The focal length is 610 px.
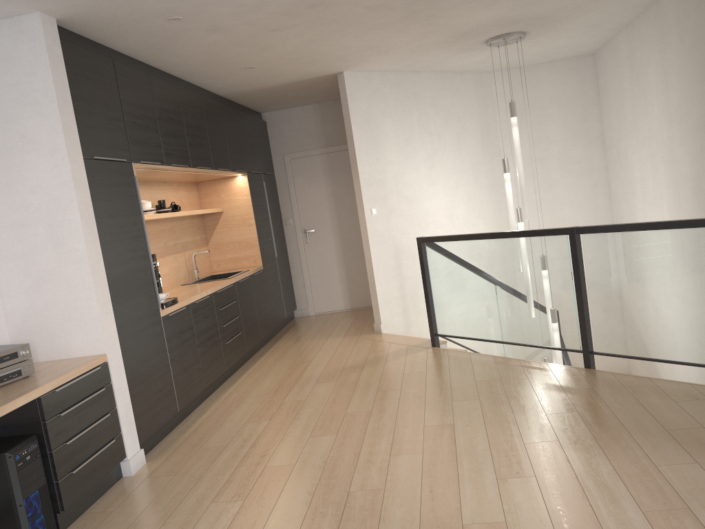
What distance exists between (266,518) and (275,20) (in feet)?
10.3

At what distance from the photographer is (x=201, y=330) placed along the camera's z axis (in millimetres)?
4951

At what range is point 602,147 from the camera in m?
7.39

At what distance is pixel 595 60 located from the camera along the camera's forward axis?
725 centimetres

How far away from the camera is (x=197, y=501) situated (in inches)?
125

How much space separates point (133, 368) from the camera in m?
3.84

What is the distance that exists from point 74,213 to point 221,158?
263cm

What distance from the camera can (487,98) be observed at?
7419mm

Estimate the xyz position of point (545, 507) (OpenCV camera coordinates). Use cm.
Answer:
(82, 104, 260)

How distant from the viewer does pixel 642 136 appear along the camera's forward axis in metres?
6.03

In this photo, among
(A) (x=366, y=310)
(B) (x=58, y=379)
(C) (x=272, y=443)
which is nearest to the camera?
(B) (x=58, y=379)

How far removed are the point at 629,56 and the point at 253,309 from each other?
180 inches

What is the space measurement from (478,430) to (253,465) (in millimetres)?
1313

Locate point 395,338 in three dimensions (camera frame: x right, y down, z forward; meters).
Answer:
(0.43, 0.74, 6.07)

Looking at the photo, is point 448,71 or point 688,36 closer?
point 688,36

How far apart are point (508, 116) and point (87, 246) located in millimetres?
5525

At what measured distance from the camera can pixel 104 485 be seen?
11.3 feet

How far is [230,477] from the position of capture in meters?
3.39

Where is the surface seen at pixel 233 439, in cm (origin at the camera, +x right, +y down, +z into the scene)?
(-77, 114, 398)

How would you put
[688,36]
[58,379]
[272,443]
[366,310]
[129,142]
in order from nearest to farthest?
1. [58,379]
2. [272,443]
3. [129,142]
4. [688,36]
5. [366,310]

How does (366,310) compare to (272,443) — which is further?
(366,310)

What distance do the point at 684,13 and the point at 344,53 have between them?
2.73 m
